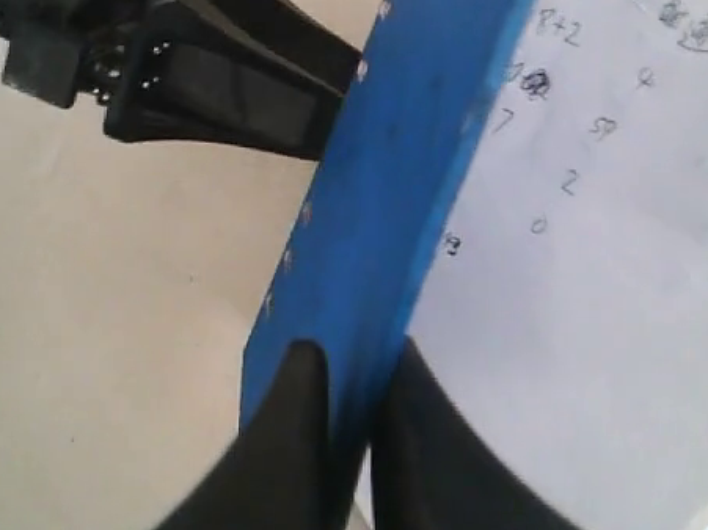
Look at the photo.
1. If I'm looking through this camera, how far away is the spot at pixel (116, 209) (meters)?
about 0.418 m
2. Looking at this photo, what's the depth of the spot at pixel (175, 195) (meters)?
about 0.391 m
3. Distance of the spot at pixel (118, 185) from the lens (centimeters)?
about 42.6 cm
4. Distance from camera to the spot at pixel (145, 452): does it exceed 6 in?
yes
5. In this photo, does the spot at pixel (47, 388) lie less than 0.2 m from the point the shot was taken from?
no
